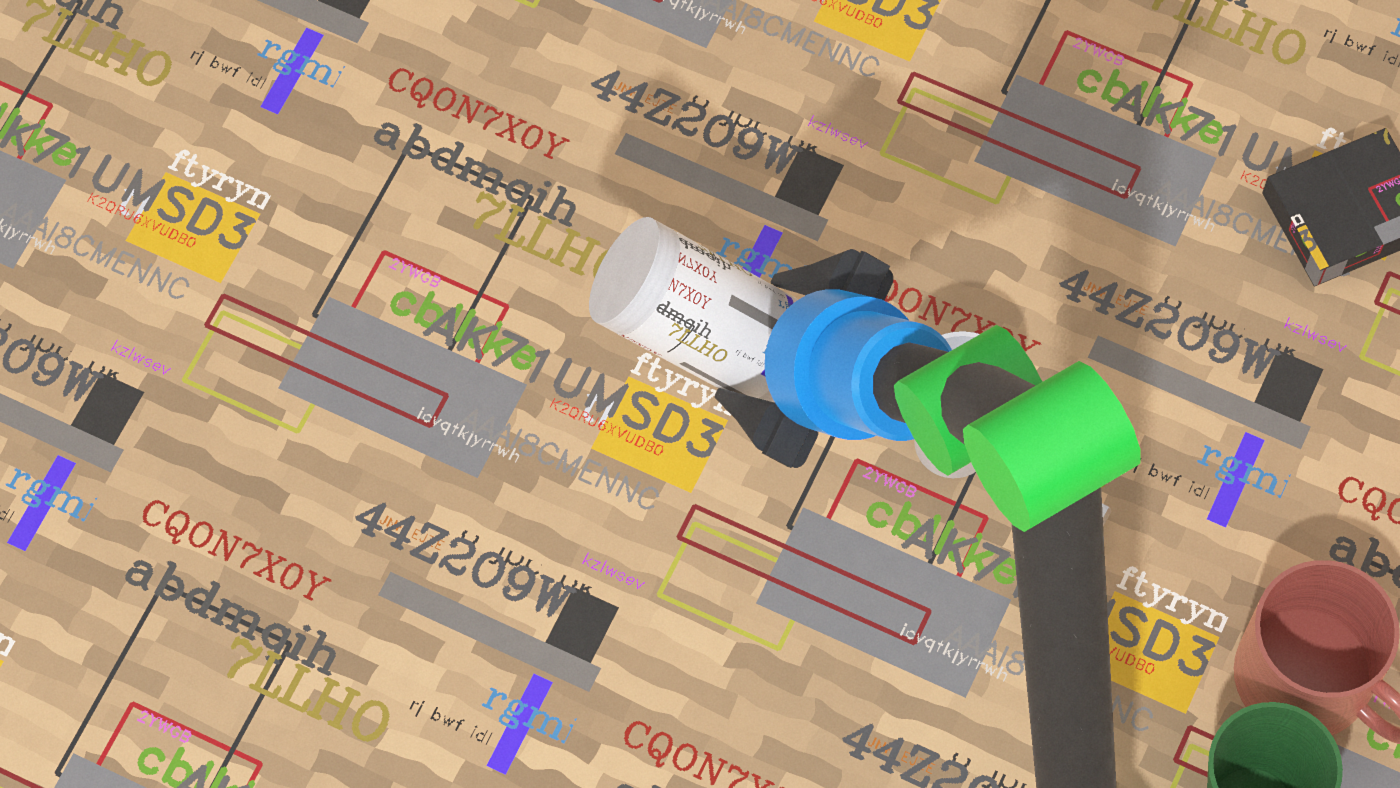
Input: Estimate depth: the box near [1340, 206].
Output: Somewhere near 2.22m.
Input: From where the camera sits, does the bottle near [688, 306] lie nearer than pixel [182, 124]?
Output: yes
Input: Less than 1m between the lens and pixel [1318, 748]?
Output: no
Input: depth of pixel [1303, 571]
Output: It's 2.07m away.
Input: Range to pixel [596, 92]?
Output: The depth is 2.28m.
